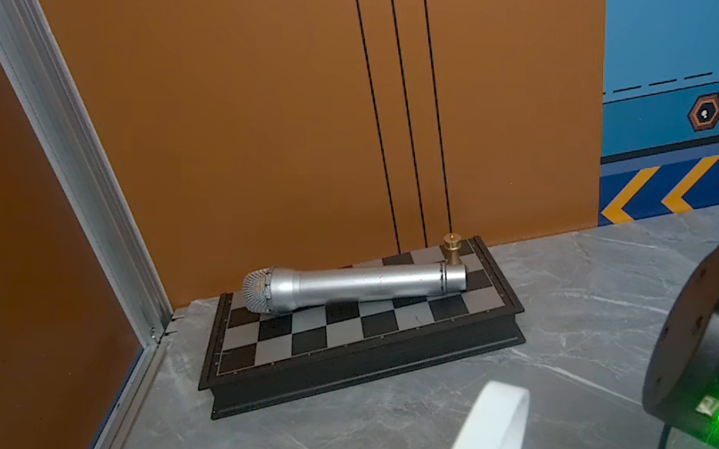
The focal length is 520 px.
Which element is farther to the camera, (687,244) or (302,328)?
(687,244)

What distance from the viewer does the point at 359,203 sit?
687 millimetres

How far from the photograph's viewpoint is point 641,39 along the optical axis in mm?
608

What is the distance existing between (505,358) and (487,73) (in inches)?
12.41

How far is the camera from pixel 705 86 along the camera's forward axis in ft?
2.053

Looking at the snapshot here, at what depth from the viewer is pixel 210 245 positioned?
71.1cm

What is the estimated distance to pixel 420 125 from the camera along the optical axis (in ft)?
2.122

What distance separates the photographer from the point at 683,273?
541 mm

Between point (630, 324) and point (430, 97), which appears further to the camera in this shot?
point (430, 97)

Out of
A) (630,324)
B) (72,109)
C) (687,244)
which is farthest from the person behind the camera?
(72,109)

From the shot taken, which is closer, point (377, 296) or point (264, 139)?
point (377, 296)

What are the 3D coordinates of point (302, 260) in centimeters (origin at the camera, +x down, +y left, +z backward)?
(4.9, 7.3, -71.9)

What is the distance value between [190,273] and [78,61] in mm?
259

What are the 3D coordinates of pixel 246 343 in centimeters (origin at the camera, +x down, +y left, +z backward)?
(11.5, 11.1, -53.7)

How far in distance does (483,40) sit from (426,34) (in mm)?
65

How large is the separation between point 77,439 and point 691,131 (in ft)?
2.570

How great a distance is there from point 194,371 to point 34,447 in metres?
0.150

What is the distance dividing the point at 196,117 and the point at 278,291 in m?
0.230

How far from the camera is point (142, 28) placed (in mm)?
610

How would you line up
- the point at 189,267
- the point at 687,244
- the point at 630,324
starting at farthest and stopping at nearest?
the point at 189,267 > the point at 687,244 > the point at 630,324

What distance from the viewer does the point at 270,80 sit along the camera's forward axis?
62.8cm

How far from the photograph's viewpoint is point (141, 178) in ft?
2.218

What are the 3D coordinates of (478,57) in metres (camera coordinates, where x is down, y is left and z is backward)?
(-0.178, -0.140, -0.615)
